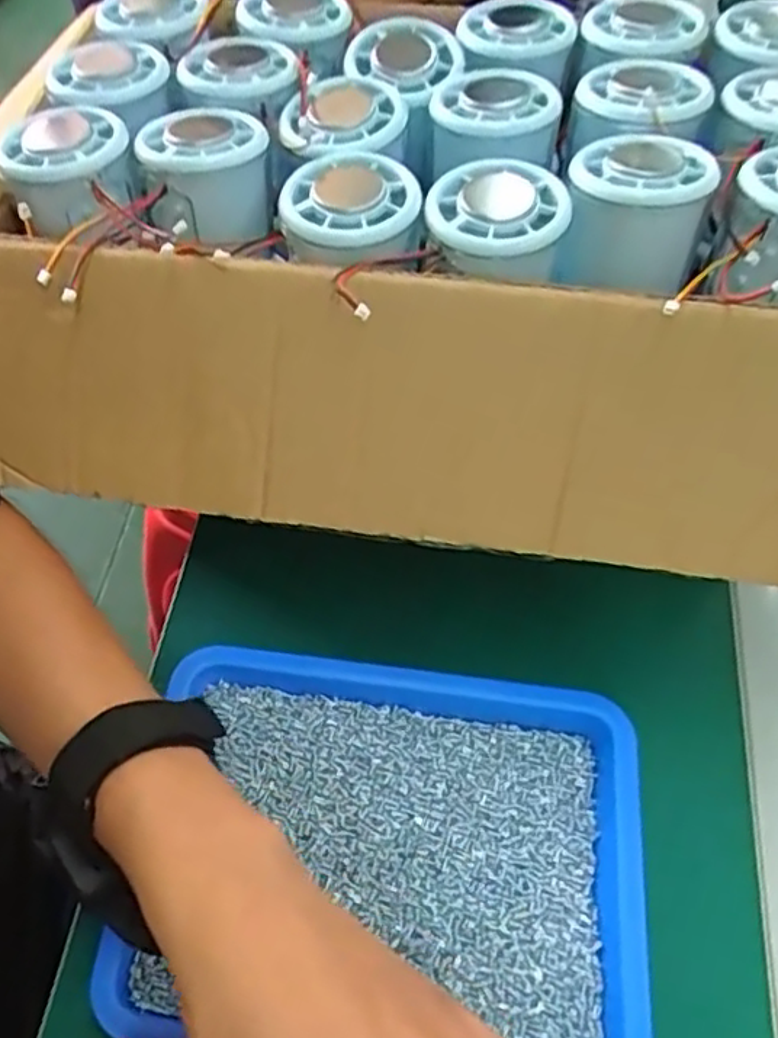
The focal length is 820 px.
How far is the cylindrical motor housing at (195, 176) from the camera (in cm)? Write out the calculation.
Opposite edges: (205, 108), (206, 245)
Real size: about 6.0 cm
Apparent size = sqrt((206 - 205)^2 + (245 - 108)^2) = 137 px
Distance = focal length * real size / apparent size = 820 * 6.0 / 137 = 35.9 cm
